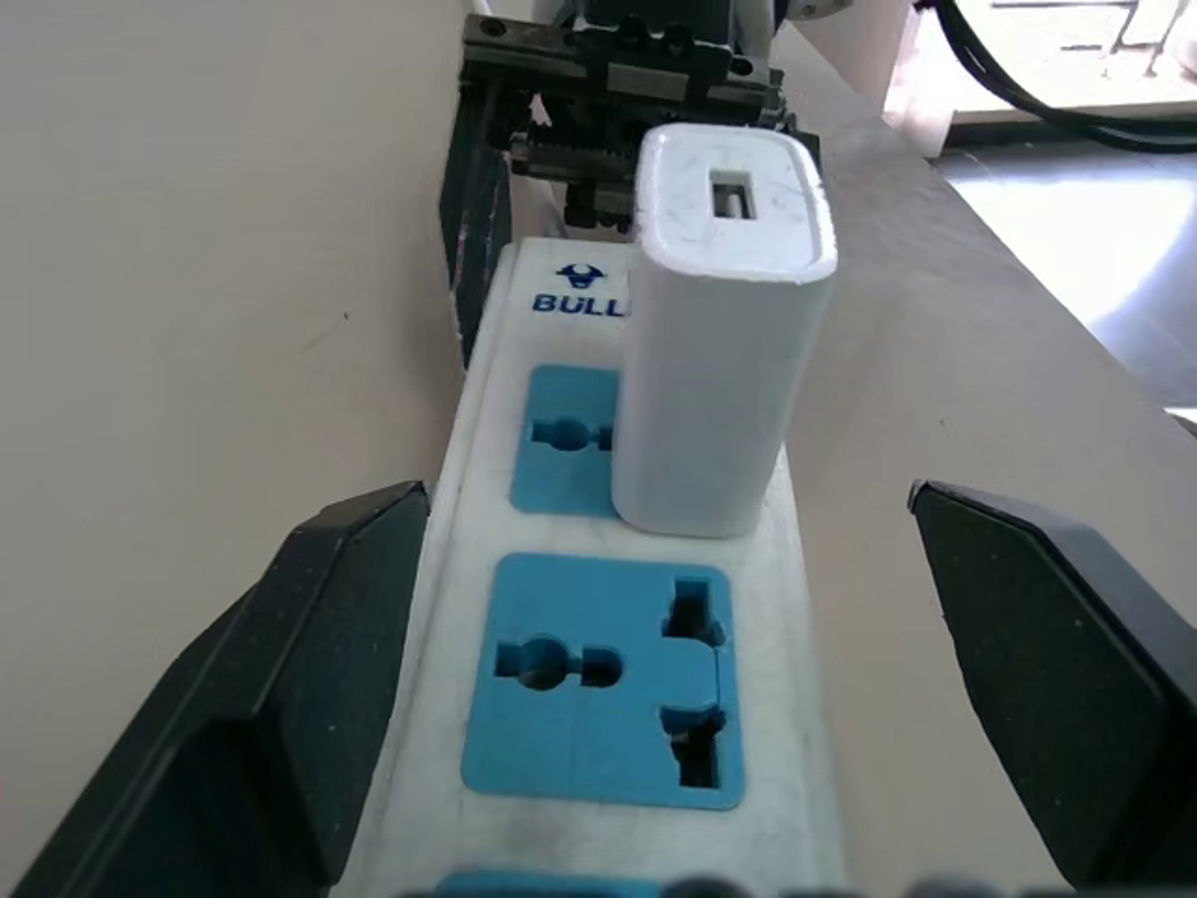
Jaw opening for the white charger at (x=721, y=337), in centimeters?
Approx. 2.4 centimeters
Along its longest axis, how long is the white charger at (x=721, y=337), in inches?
Approx. 2.5 inches
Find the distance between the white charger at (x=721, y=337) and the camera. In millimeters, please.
Approx. 94 millimeters
